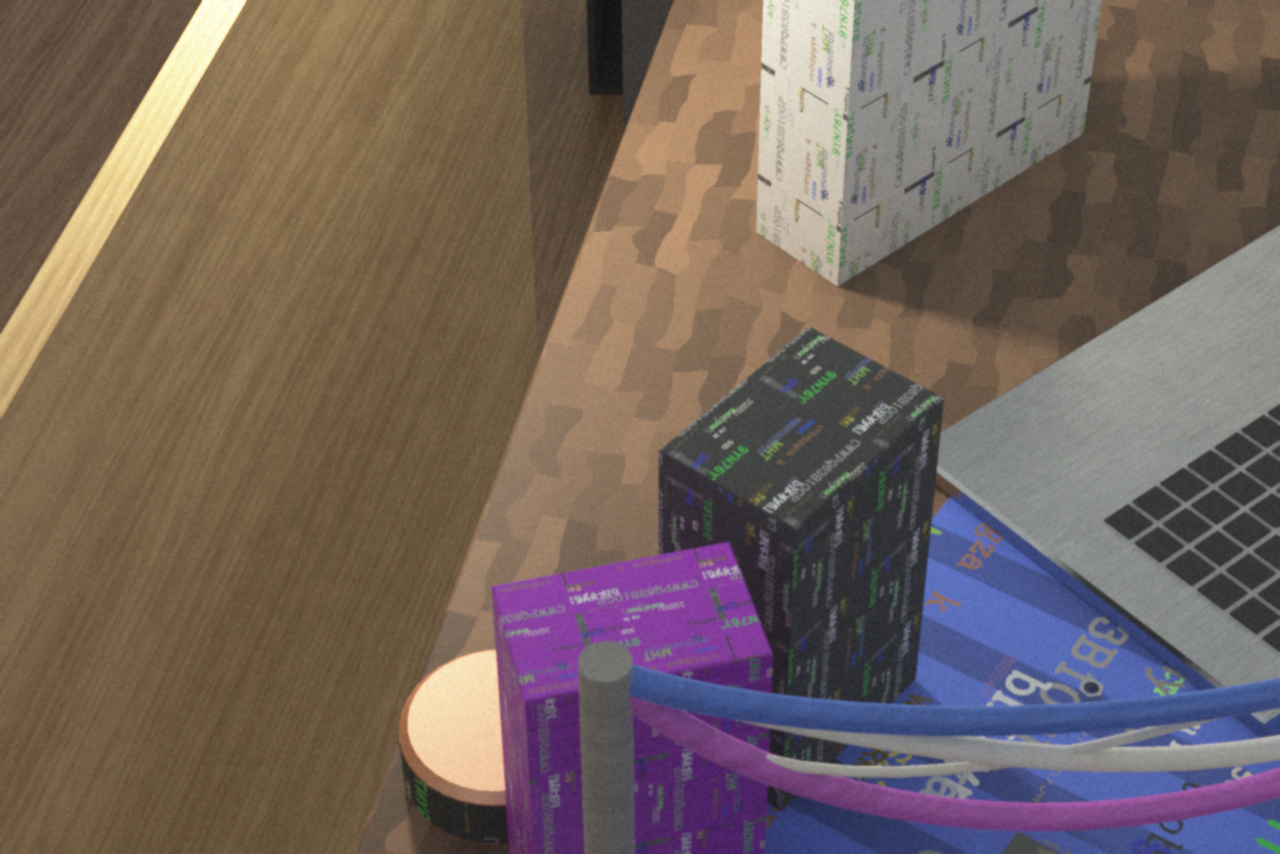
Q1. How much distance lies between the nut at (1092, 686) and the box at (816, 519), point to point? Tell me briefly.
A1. roughly 217 millimeters

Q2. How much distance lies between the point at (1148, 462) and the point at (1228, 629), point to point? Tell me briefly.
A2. roughly 108 millimeters

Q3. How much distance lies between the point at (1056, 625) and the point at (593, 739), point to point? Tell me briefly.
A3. roughly 390 millimeters

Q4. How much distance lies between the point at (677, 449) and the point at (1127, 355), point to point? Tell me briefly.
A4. roughly 359 millimeters

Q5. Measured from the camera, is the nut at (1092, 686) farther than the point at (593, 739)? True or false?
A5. True.

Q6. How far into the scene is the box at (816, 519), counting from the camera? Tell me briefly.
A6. Maybe 986 millimeters.

